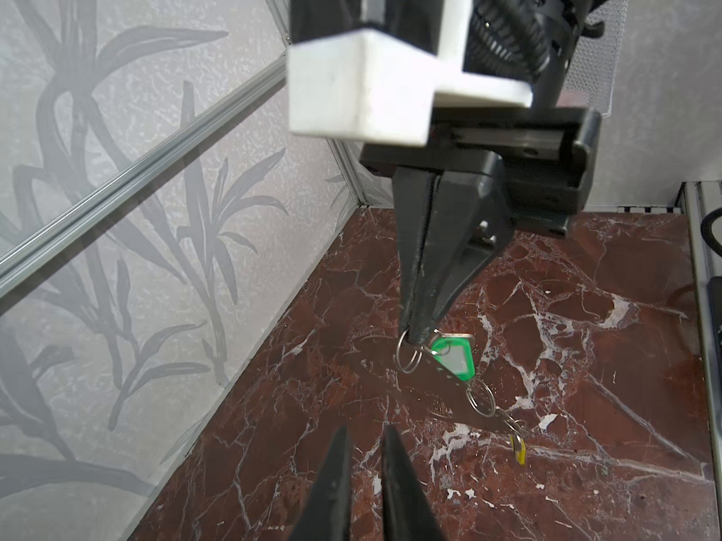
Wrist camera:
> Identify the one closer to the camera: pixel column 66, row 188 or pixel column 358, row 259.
pixel column 66, row 188
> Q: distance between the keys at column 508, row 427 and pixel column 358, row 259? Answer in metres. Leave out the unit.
0.464
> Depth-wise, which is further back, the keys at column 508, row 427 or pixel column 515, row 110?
keys at column 508, row 427
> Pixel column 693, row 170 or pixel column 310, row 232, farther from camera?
pixel column 310, row 232
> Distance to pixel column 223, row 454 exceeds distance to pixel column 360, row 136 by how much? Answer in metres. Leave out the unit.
0.478
